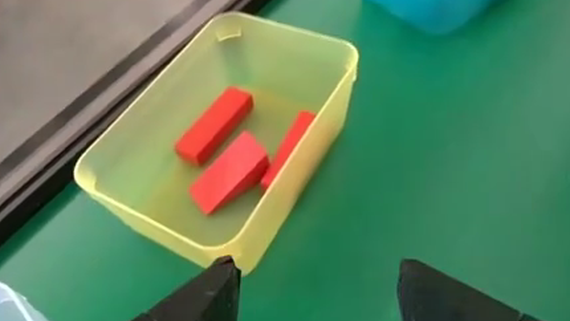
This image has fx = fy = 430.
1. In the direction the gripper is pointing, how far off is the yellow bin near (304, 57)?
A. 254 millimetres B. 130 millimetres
A.
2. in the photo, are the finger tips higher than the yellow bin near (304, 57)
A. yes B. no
B.
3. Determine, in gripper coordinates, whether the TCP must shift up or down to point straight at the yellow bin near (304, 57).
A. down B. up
B.
